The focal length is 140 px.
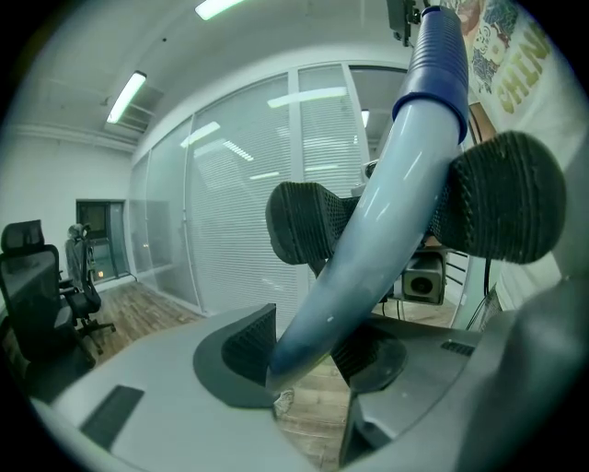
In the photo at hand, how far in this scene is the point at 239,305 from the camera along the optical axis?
1.189 metres

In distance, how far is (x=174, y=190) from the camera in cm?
126.6

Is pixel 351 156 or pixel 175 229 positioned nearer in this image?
pixel 351 156

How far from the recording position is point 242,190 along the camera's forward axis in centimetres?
104.3

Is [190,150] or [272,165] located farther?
[190,150]

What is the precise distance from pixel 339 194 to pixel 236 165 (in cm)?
86.9

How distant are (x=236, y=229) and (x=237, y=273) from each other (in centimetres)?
39.0

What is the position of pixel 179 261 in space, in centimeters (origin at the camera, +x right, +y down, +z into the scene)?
(-145.4, 30.3, 136.3)

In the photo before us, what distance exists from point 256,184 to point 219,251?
685mm

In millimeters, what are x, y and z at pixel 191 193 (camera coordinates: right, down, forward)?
(-1104, -445, 1191)

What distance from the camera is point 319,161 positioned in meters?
0.885

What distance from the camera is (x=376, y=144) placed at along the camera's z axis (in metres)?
3.480

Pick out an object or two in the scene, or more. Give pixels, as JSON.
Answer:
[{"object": "pale blue pole", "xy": [368, 241]}]

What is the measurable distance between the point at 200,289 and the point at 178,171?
4.519 ft

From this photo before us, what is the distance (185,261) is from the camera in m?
1.324

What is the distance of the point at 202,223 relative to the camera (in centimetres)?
119.1

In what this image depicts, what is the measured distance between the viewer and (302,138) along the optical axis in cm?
88.7

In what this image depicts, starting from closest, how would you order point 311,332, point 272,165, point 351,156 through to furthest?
point 311,332 < point 351,156 < point 272,165
